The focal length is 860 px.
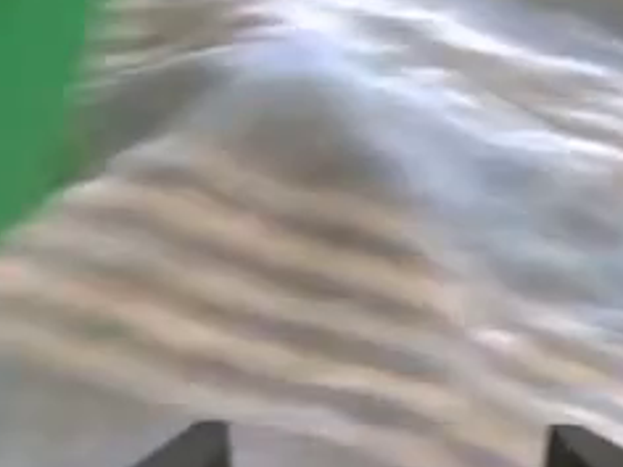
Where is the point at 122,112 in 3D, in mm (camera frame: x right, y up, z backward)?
(-68, 43, -310)

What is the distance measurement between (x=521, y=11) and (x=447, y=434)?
0.752 feet

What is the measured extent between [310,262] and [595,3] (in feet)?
0.736

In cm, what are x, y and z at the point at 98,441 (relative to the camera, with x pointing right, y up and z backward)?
(-6.2, -6.1, -24.1)

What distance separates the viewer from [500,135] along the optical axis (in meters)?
0.345

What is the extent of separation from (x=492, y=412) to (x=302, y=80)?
14.1cm

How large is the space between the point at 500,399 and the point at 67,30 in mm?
209

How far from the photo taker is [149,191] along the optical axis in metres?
0.283

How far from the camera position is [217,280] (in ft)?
0.915

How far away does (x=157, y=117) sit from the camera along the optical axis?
0.308m

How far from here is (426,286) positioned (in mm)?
281

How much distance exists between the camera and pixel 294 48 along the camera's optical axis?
33.0 centimetres

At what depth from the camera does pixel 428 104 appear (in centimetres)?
33.8

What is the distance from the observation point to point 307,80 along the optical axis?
1.073 feet

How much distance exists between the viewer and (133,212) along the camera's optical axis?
277 mm

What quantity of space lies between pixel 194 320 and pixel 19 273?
55 mm

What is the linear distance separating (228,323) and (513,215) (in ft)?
0.386

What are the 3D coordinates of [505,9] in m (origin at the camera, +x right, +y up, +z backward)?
(0.089, 0.102, -0.408)
